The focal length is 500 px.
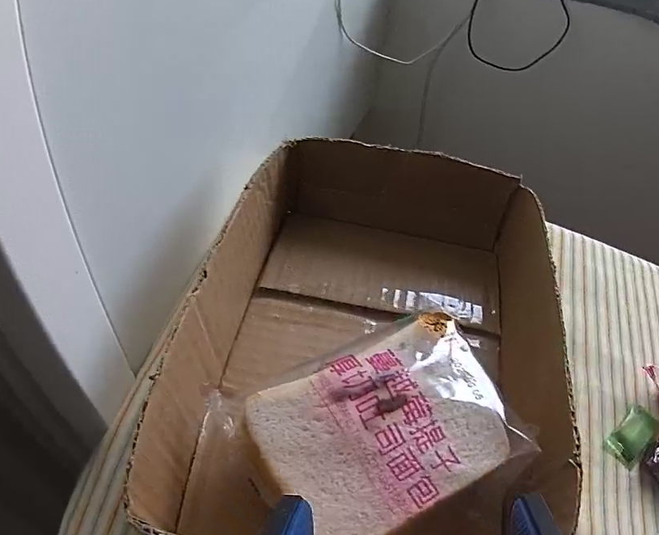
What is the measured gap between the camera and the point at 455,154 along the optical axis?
739 millimetres

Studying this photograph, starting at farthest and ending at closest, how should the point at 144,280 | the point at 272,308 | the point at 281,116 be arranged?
the point at 281,116
the point at 272,308
the point at 144,280

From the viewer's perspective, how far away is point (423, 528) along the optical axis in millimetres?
172

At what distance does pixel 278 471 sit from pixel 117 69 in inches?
7.00

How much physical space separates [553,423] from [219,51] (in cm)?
26.5

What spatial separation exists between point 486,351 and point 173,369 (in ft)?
0.562

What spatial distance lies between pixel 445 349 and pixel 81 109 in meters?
0.182

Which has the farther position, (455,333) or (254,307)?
(254,307)

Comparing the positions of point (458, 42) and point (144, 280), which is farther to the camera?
point (458, 42)

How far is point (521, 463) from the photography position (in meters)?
0.184

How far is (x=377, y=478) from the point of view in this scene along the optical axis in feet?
0.581

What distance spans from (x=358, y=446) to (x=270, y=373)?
0.268 feet

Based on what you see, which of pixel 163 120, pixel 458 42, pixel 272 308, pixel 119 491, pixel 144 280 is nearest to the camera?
pixel 119 491

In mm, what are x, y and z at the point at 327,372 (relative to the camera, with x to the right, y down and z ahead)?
(-1, 43, 201)

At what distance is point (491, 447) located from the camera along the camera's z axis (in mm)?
184

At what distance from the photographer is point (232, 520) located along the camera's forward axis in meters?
0.195

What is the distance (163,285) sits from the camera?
0.924ft

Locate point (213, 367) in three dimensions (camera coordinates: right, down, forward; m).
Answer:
(-0.059, 0.047, 0.239)

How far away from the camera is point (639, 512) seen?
202 mm

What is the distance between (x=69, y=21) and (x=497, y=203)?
0.266 metres

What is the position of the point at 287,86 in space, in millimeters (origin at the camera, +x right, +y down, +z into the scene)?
(-38, -151, 393)

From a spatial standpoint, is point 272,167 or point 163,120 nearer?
point 163,120

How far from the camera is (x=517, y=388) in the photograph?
235 millimetres
